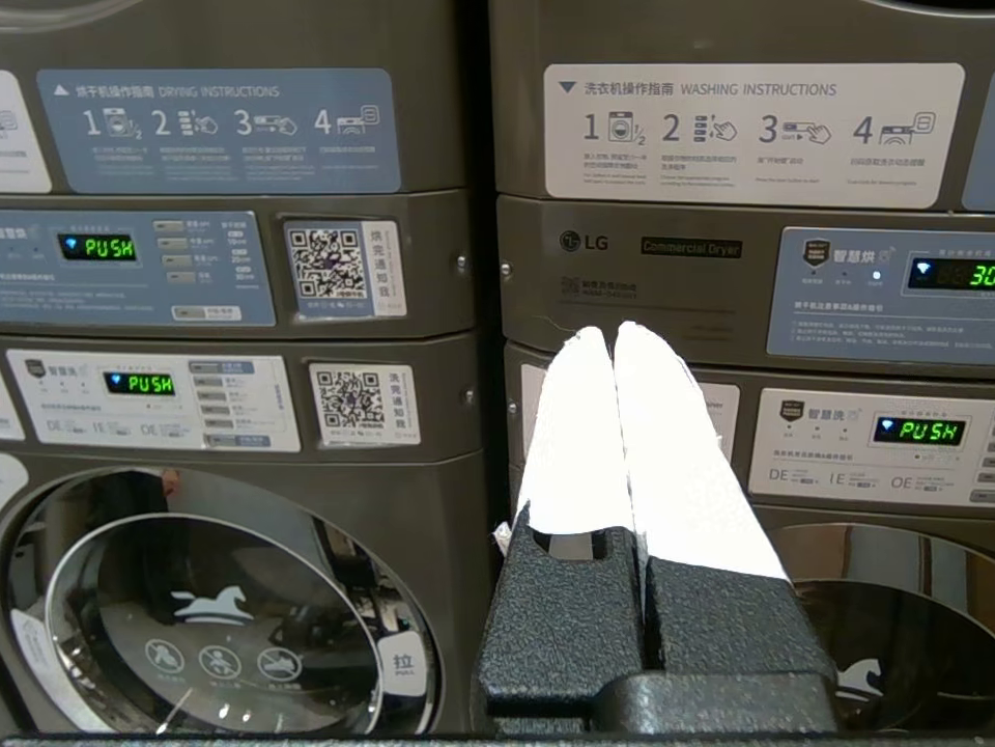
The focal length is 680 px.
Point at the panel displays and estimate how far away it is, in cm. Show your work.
Location: (97, 246)
Opposite edges: (60, 247), (134, 247)
Span in the image = 134 - 60 = 74 px
Physical span ≈ 6.8 cm
Distance = focal length · physical span / span in the image = 680 · 6.8 / 74 = 62.5 cm
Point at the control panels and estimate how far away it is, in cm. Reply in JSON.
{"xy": [978, 296], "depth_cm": 50.9}
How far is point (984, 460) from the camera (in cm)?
57.2
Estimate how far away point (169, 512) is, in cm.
73.3
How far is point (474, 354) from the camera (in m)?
0.654
